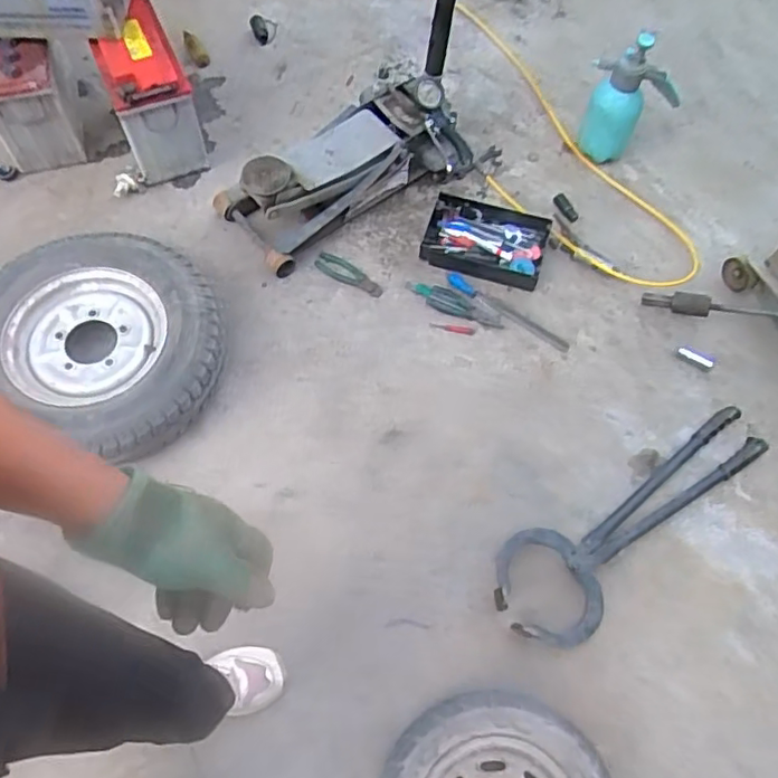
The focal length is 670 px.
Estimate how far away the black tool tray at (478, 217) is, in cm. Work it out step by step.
Edges: (426, 226), (543, 256)
True size across the line of sight ~ 29.4 cm
Size in pixels = sqrt((543 - 426)**2 + (256 - 226)**2) = 121 px
Distance from the camera = focal length * true size / size in pixels = 670 * 29.4 / 121 = 162.8 cm
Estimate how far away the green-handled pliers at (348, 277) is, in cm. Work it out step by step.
Edges: (317, 257), (382, 292)
True size across the line of sight ~ 17.8 cm
Size in pixels = sqrt((382 - 317)**2 + (292 - 257)**2) = 74 px
Distance from the camera = focal length * true size / size in pixels = 670 * 17.8 / 74 = 161.2 cm
